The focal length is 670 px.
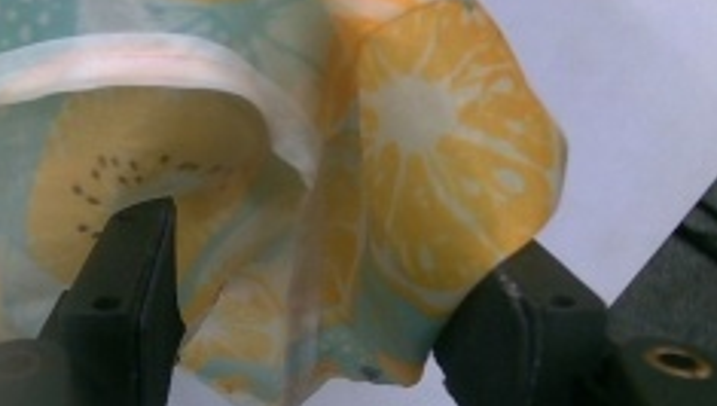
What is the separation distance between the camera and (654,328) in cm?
113.3

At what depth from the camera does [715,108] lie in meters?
0.394

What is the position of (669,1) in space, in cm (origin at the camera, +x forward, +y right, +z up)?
(39.7, 16.7, 11.0)

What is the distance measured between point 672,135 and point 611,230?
6.3cm

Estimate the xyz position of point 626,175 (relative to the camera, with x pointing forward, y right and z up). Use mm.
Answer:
(377, 138, 14)

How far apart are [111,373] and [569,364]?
5.1 centimetres

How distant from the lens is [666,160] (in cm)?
38.4

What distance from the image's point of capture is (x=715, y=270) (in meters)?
1.162

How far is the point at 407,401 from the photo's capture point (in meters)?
0.332

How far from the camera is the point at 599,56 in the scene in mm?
383

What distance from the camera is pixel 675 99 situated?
39.0 centimetres

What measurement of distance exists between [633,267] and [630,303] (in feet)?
2.670

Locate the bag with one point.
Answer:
(132, 29)

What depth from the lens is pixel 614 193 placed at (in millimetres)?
374
